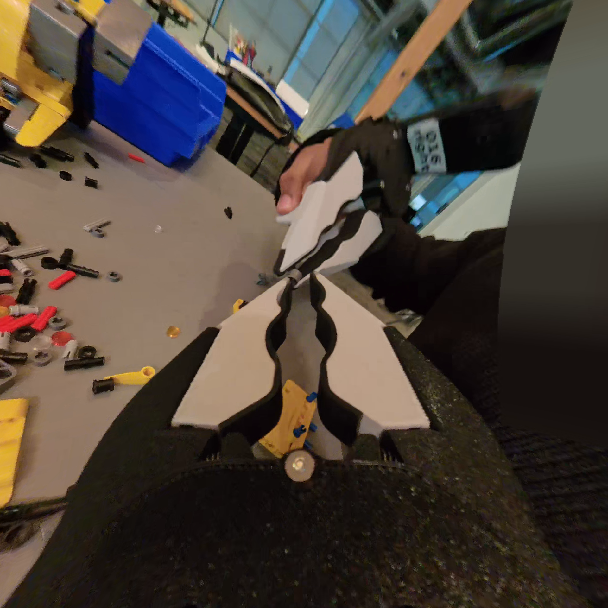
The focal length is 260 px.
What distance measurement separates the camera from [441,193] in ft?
14.317

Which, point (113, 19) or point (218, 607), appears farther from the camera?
point (113, 19)

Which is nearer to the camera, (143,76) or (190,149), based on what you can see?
(143,76)

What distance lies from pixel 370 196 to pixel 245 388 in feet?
0.627

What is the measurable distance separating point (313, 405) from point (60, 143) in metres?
0.332

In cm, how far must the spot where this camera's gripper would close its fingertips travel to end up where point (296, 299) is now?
17.1

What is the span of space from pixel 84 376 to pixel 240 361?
0.110 m

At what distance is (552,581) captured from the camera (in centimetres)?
4.1

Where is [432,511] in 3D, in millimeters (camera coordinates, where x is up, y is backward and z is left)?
(-37, -46, -23)

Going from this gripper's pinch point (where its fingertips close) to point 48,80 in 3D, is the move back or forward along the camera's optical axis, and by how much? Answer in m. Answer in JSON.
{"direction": "forward", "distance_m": 0.042}

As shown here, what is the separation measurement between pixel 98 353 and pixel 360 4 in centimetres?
711.7

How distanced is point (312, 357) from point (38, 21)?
31.5cm

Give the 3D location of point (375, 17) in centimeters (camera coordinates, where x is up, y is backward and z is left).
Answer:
(499.6, -445.4, -124.1)

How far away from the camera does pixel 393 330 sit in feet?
0.310

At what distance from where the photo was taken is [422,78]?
443.4 centimetres

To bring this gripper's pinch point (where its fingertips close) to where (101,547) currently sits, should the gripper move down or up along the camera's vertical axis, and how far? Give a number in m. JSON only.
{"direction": "down", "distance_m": 0.054}

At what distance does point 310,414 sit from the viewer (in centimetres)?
20.2

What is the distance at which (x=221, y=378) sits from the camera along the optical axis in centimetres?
7.5

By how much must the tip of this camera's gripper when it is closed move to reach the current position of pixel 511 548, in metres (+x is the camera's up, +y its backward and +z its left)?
(-0.056, 0.109, -0.035)

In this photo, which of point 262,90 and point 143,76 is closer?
point 143,76

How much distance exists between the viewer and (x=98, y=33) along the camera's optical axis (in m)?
0.177

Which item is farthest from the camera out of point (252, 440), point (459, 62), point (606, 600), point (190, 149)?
point (459, 62)

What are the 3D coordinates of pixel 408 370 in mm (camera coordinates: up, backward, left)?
(-21, -78, -32)

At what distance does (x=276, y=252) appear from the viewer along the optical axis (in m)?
0.377

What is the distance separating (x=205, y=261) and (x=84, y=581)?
0.245 metres

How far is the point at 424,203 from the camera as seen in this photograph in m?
4.547

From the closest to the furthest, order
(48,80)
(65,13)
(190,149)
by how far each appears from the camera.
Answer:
(65,13) < (48,80) < (190,149)
